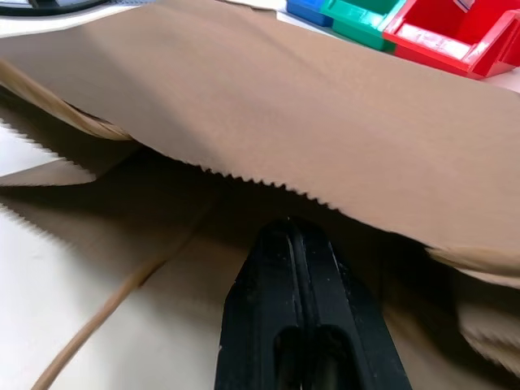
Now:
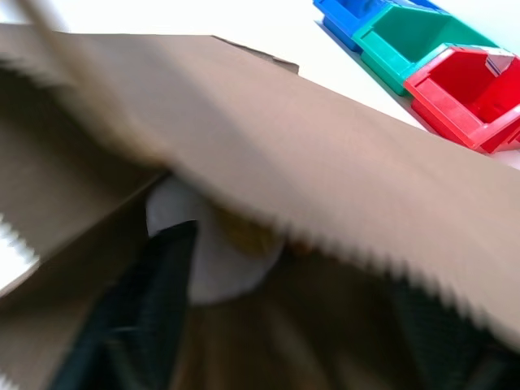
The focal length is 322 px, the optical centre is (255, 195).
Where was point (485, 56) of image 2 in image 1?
out of view
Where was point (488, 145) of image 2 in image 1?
[484, 65]
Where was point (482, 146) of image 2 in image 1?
[478, 67]
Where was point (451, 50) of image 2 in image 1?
out of view
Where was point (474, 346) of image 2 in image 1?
on the gripper
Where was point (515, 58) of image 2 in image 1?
out of view
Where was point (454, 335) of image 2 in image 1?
on the gripper
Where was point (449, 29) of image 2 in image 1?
out of view
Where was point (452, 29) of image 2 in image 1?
out of view
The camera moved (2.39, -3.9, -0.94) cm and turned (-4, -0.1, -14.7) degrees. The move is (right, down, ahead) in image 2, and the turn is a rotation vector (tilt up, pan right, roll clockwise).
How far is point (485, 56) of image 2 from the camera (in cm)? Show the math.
Match in image 1: out of view, so can't triangulate
Depth ≈ 38.5 cm
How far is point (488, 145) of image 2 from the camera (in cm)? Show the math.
Match in image 1: (484, 65)
Lens distortion: small
With the camera's turn undone = (484, 65) rotated by (4, 0.1, 14.7) degrees = (520, 103)
Disparity in y = 103 - 145 = -42 px
Pixels from centre = 103 - 195 = -92 px
Depth = (focal length × move down - pixels from centre × move ahead) / disparity = (322 × (-3.9) - (-92) × (-0.94)) / (-42) = (-1255.8 - 86.48) / (-42) = -1342.28 / (-42) = 32.0 cm
